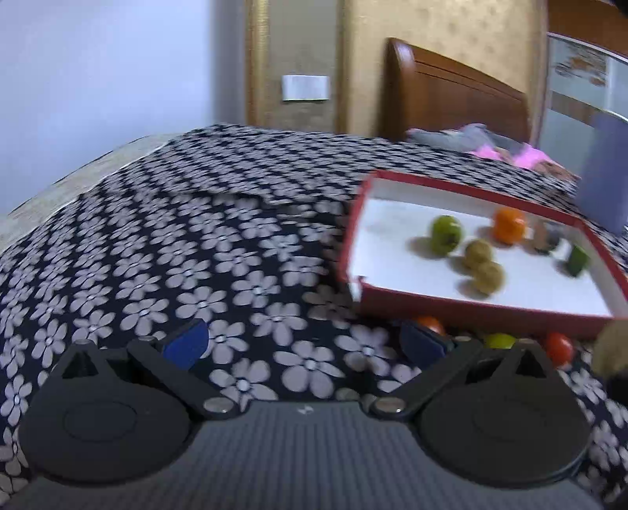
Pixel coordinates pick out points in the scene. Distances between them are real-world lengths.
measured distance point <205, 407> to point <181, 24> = 99.8 centimeters.
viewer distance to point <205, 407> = 5.9 centimeters.
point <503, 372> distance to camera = 6.5 centimeters.
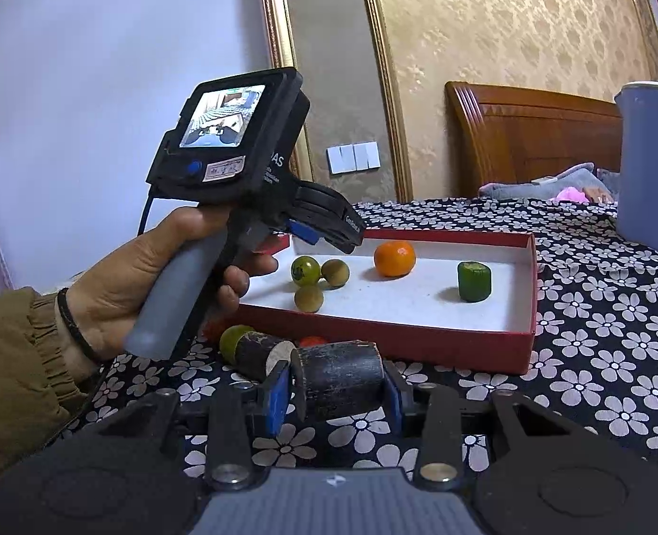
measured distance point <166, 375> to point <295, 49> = 110.2 centimeters.
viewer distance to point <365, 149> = 114.3 centimeters.
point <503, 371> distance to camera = 20.4 centimeters.
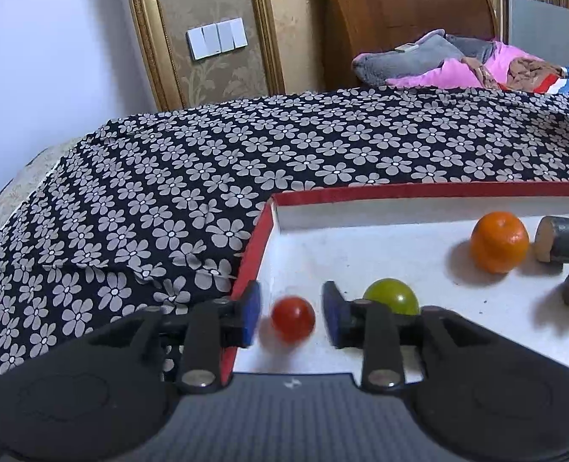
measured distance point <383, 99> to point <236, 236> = 32.8 centimeters.
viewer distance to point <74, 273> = 24.5 centimeters.
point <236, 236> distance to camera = 25.4 centimeters.
